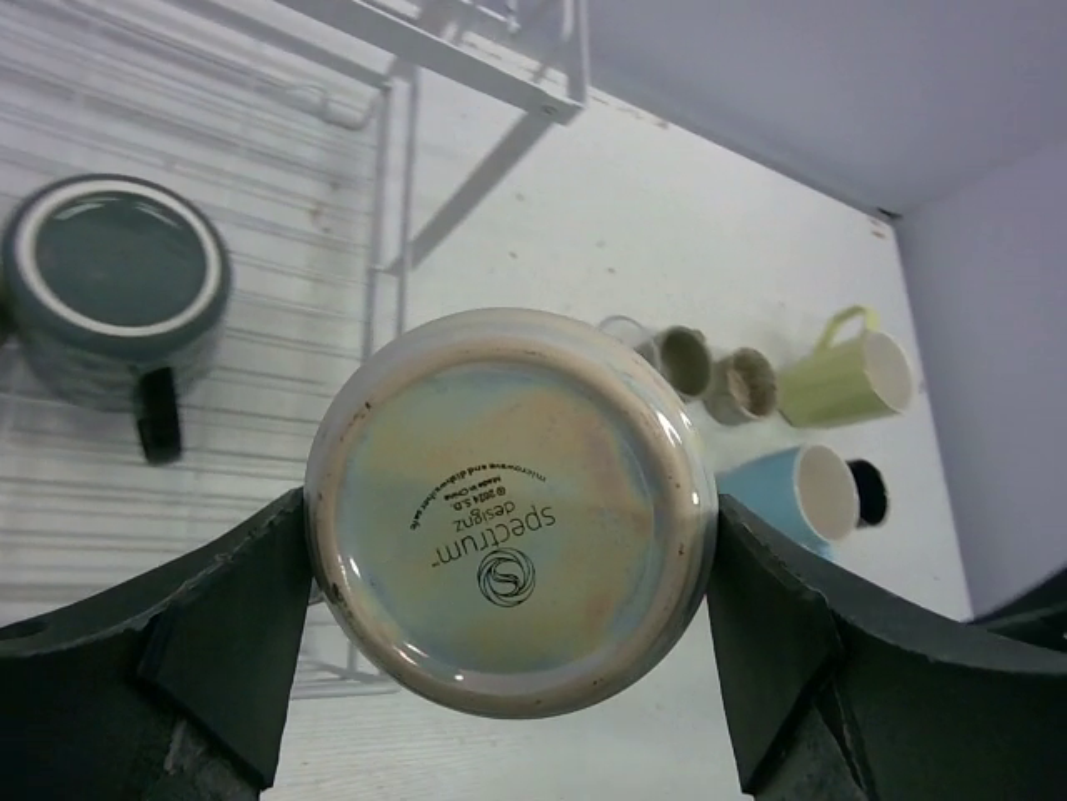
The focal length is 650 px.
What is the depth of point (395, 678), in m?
0.13
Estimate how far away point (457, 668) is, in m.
0.13
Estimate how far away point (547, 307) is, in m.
0.56
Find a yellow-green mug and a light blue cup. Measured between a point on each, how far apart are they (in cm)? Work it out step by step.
Yellow-green mug: at (854, 379), depth ≈ 60.8 cm
Light blue cup: at (794, 474), depth ≈ 51.0 cm
Offset in the image plane ≈ 12.3 cm
Depth offset = 60.8 − 51.0 = 9.8 cm
Distance = √(offset in the image plane² + depth offset²) = √(12.3² + 9.8²) = 15.7 cm
